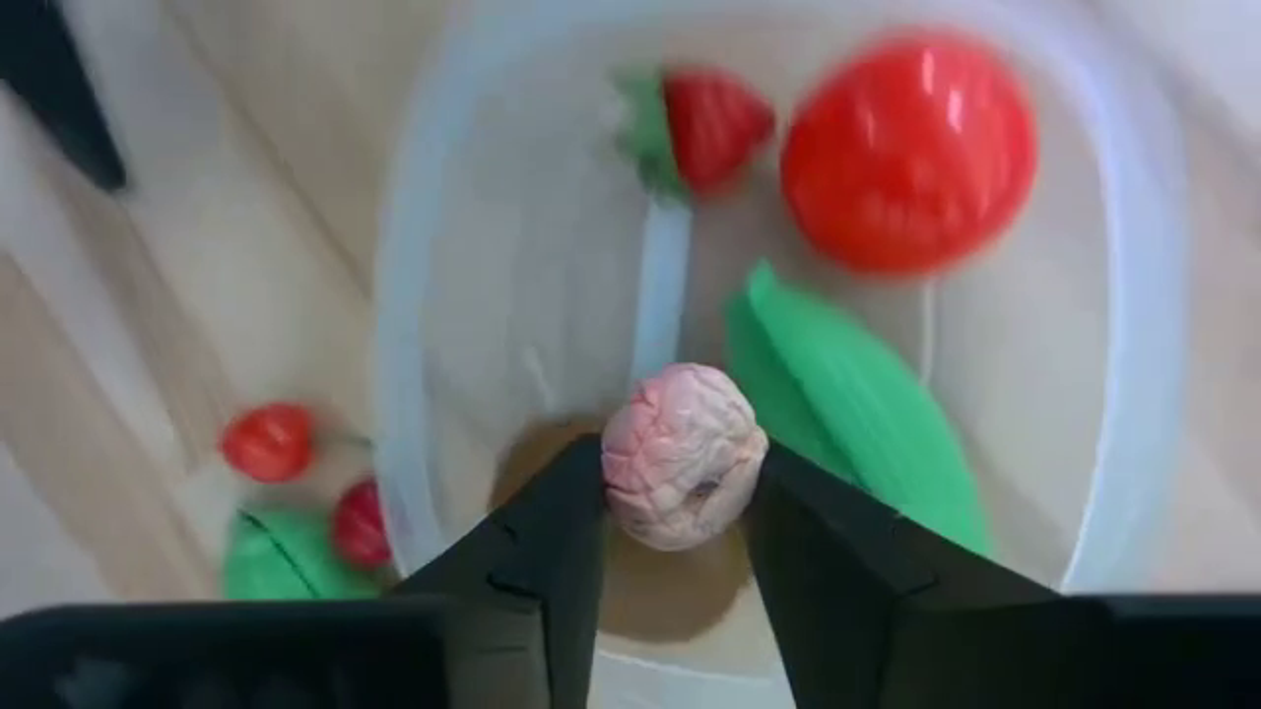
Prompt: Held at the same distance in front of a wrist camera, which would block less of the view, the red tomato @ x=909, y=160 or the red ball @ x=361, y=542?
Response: the red ball

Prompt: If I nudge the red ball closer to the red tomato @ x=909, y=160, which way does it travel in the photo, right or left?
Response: right

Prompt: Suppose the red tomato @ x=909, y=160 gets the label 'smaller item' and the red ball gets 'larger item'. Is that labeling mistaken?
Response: yes

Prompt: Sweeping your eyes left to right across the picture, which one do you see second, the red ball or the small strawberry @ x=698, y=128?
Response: the small strawberry

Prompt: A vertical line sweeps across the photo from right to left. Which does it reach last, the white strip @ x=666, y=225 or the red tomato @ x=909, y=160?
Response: the white strip

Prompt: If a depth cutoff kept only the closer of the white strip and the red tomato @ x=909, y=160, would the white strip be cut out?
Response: yes

